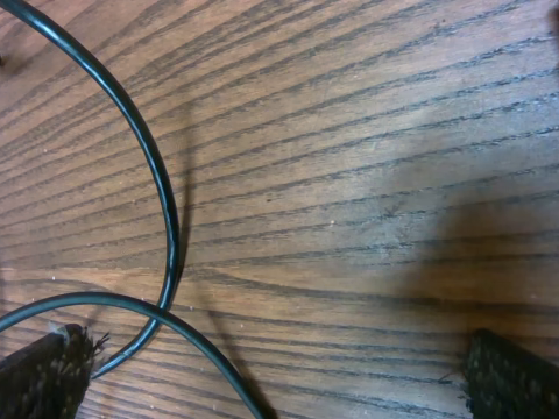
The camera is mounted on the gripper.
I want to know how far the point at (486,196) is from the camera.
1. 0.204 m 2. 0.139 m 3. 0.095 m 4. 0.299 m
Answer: 3.
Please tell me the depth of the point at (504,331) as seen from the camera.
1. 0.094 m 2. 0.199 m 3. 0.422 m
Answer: 1.
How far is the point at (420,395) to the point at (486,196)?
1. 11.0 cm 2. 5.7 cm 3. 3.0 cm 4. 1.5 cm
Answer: 2.
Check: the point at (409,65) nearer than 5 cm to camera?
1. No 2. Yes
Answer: 1.
